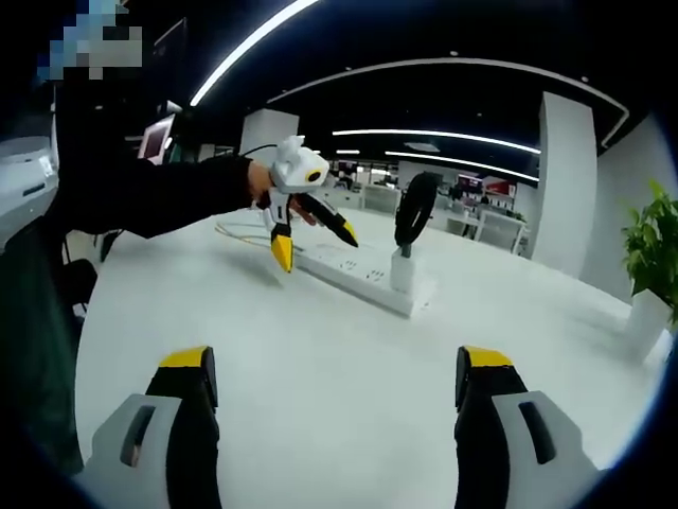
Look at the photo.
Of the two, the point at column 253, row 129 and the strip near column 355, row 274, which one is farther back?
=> the point at column 253, row 129
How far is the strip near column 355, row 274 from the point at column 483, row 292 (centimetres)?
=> 25.6 cm
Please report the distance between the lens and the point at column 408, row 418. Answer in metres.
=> 0.124 m
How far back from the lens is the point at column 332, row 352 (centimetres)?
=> 19.0 cm
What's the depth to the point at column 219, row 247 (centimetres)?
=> 41.5 cm
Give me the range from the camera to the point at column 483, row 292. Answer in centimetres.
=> 34.9 cm
